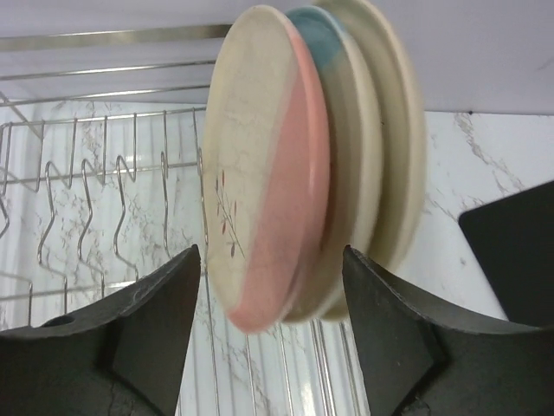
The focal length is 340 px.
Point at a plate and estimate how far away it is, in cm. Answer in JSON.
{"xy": [349, 90], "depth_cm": 15.4}
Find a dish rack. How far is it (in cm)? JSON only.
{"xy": [102, 199], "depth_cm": 34.3}
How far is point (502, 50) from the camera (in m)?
0.306
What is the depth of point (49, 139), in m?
0.358
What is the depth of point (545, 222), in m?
0.359
